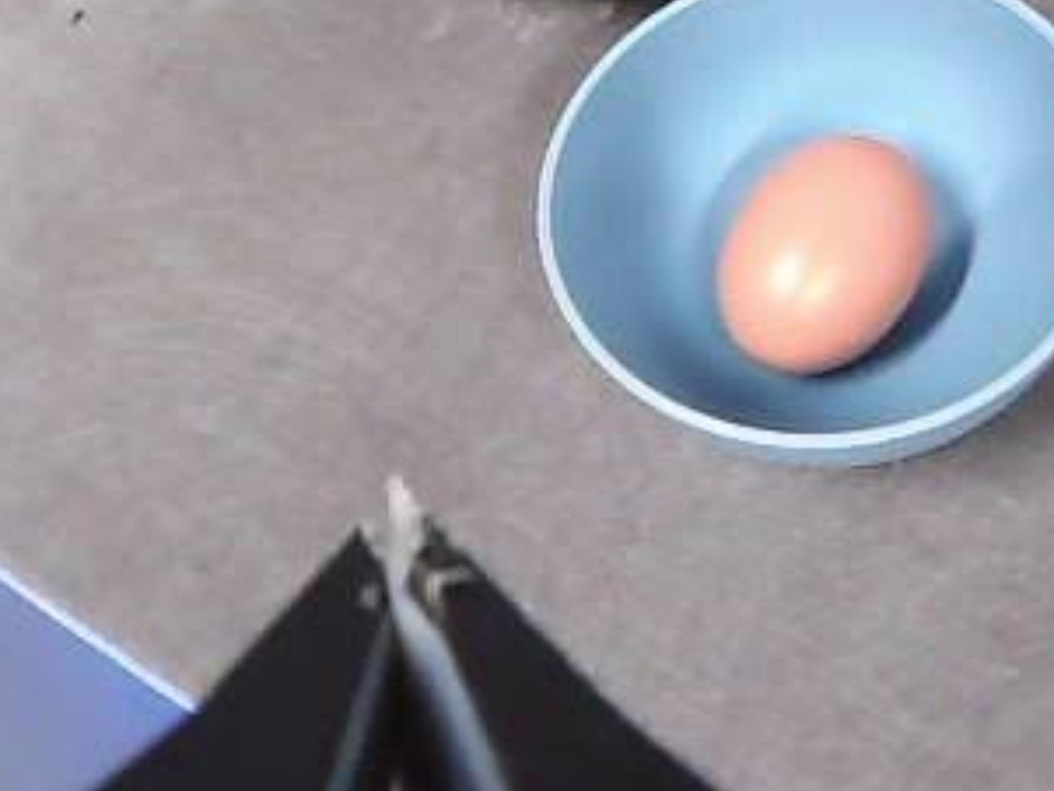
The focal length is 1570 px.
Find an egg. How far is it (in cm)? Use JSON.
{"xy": [821, 264], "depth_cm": 34.4}
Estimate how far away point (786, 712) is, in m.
0.340
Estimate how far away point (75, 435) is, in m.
0.429
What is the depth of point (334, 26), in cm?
46.9
